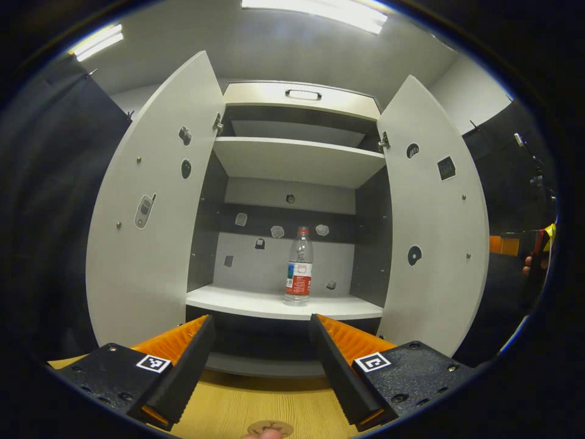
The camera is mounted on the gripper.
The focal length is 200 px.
For this image, is the handle at pixel 303,94 less than 0.3 m away from the camera? No
Next, the distance between the handle at pixel 303,94 and pixel 254,91. Measure in m. Roughly 0.16 m
What's the straight distance from pixel 225,92 over to pixel 341,100 in m? Roughly 0.39 m
Guess how far pixel 169,87 is from the lens. Measure in m. Roughly 0.21 m
How much distance separates the camera from pixel 341,100 in m? Roughly 0.53 m
What distance separates pixel 225,92 from the camera in m? Roughly 0.51 m
Could you estimate how far pixel 245,243 is from the camera in m? Roughly 0.69 m
